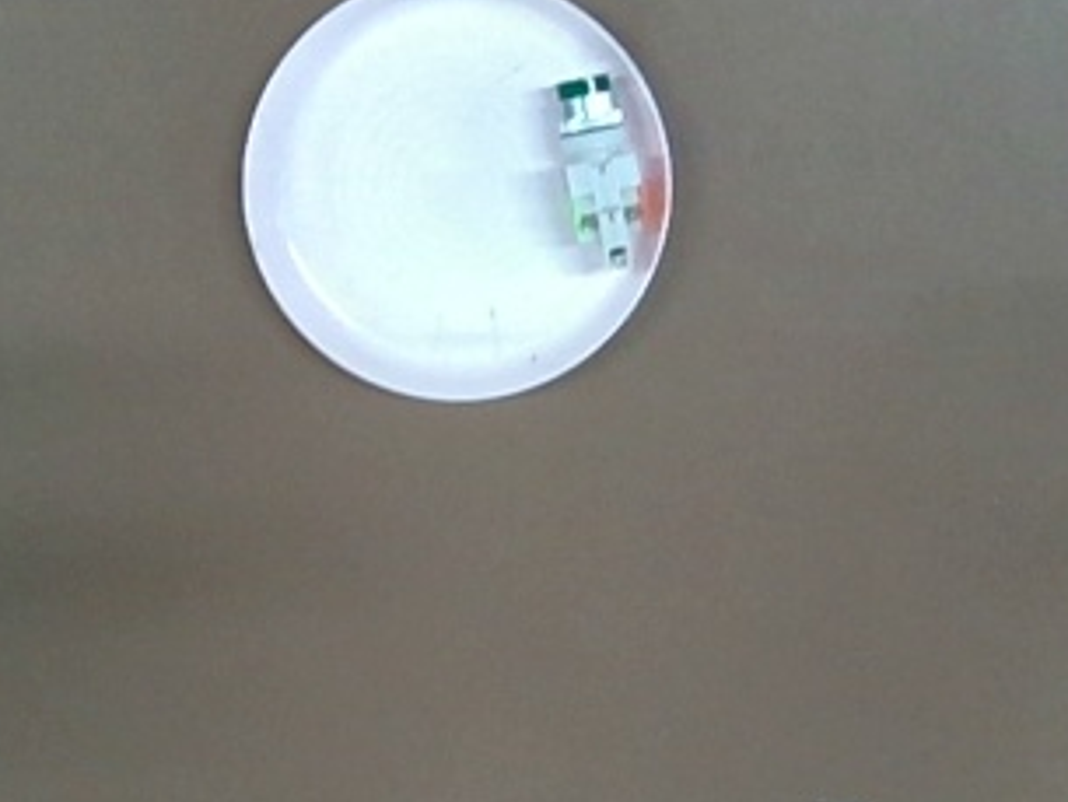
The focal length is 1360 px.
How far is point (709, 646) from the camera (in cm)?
63.9
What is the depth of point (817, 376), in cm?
61.9
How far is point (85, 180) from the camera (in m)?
0.598
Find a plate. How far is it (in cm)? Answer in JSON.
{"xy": [414, 250], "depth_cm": 60.3}
